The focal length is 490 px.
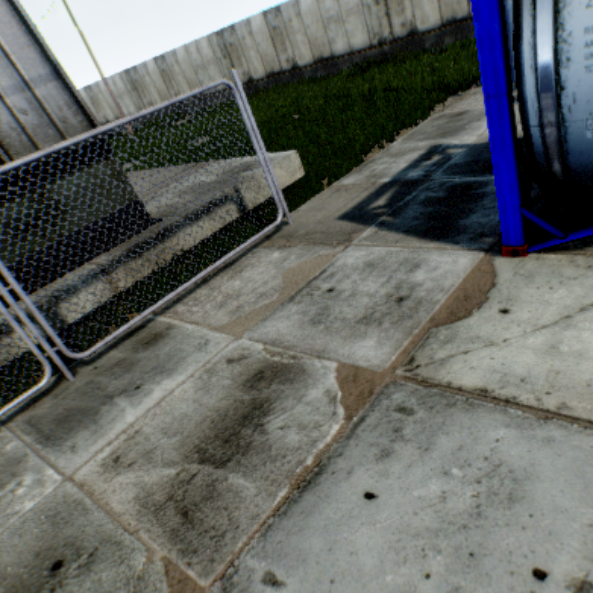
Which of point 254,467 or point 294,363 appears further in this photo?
point 294,363

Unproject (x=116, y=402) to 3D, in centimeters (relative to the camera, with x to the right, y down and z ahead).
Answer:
(-174, 106, 488)

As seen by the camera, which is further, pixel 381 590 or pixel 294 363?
pixel 294 363

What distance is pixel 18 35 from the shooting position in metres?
7.61

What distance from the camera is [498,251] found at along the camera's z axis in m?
4.82

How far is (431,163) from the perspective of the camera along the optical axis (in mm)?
7987

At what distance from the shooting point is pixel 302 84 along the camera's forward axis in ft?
79.1

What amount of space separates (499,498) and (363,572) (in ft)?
2.79

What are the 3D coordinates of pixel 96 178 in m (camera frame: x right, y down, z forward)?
(-3.09, -1.82, 8.11)

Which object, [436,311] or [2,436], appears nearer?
[436,311]

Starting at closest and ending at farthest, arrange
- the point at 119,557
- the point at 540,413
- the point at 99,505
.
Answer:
1. the point at 540,413
2. the point at 119,557
3. the point at 99,505

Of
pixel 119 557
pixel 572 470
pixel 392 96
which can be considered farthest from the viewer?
pixel 392 96

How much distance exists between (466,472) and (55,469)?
3448mm

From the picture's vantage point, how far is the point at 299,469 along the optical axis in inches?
128

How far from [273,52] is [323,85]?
729cm

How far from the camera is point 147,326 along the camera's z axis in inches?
244

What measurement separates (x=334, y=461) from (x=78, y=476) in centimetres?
224

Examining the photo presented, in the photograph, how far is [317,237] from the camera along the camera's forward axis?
6.85 meters

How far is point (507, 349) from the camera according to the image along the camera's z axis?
3.53 m

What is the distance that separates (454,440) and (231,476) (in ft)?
5.19

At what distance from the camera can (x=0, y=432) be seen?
5168mm

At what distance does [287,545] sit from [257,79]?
2954 cm

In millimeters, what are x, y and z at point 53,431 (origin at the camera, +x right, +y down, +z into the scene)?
(-2301, 1312, 4828)
